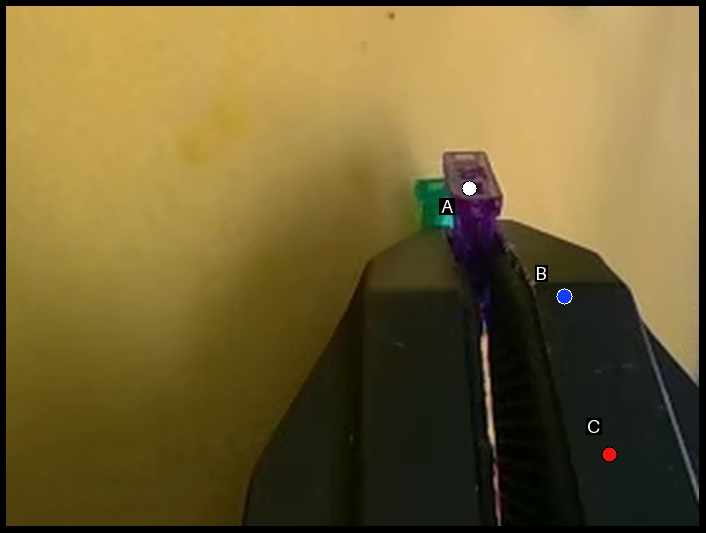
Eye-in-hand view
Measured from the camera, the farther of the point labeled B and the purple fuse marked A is the purple fuse marked A.
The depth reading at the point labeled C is 6.4 centimeters.
